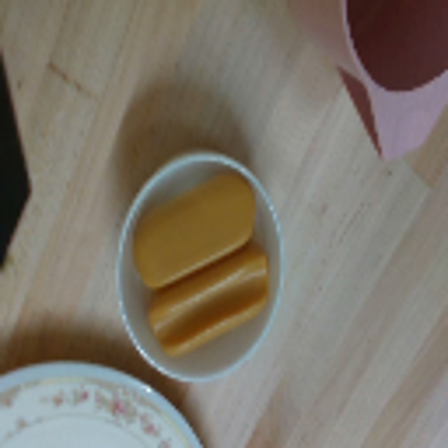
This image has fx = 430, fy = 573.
Q: Determine the distance from the white bowl at (x=218, y=358) to the patterned plate at (x=47, y=404).
A) 12 inches B) 2 inches C) 5 inches
A: C) 5 inches
Q: Do you know how wide the white bowl at (x=218, y=358) is?
A) 2 inches B) 4 inches
A: B) 4 inches
Q: At what distance from the camera does the white bowl at (x=218, y=358) appear?
A) 43 inches B) 22 inches C) 6 inches D) 12 inches
A: D) 12 inches
